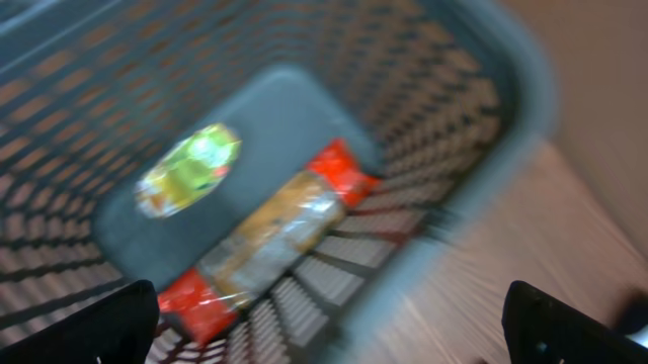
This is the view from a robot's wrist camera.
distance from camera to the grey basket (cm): 34
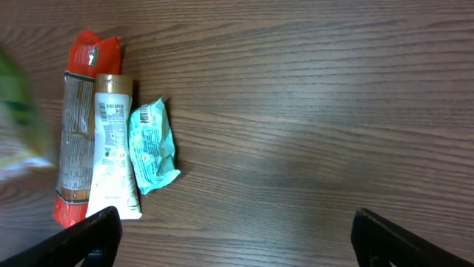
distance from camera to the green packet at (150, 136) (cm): 32
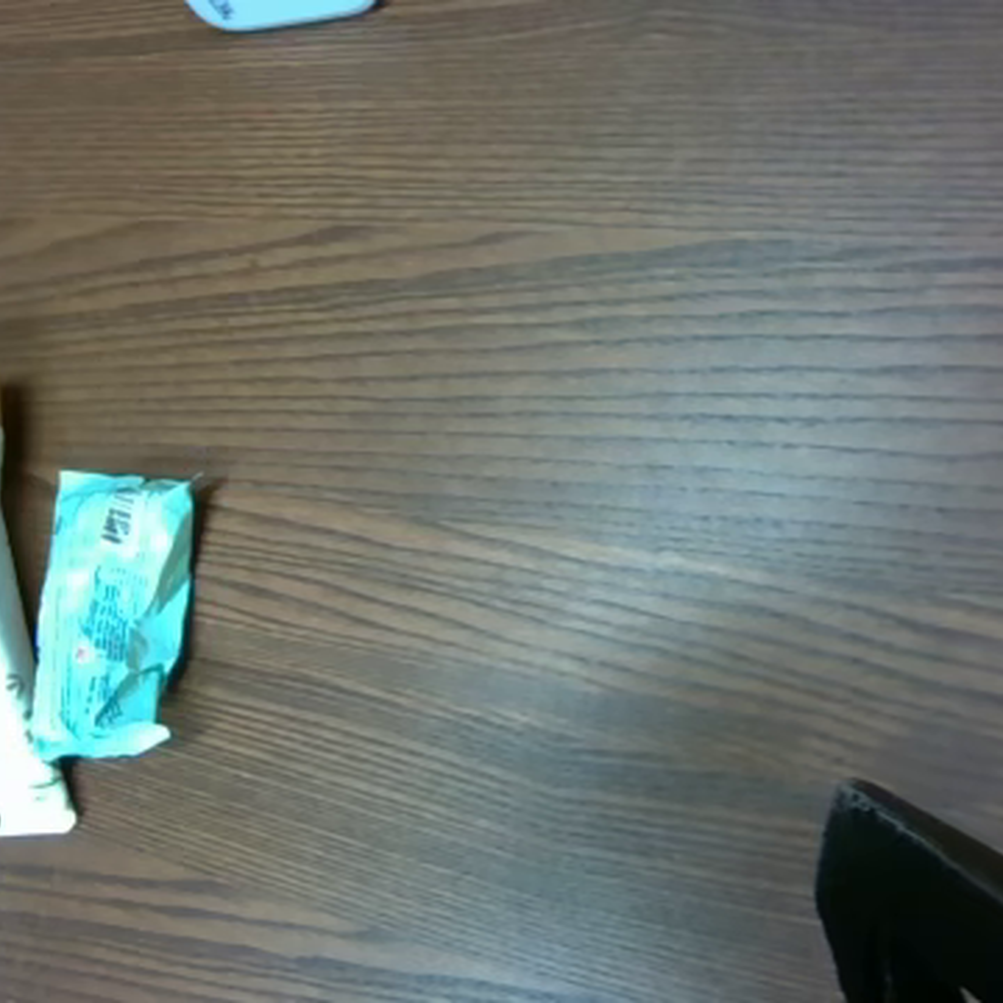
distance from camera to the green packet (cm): 37
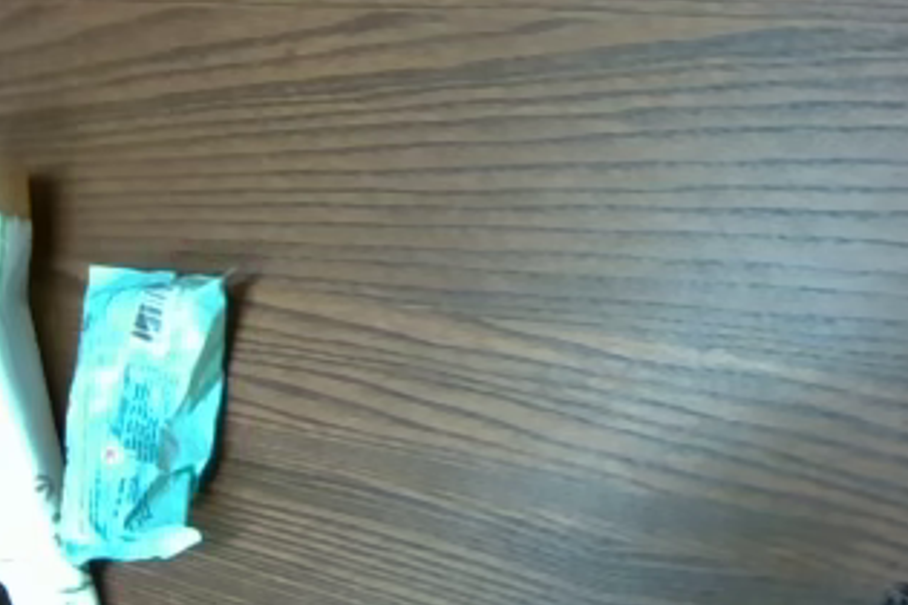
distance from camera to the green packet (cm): 37
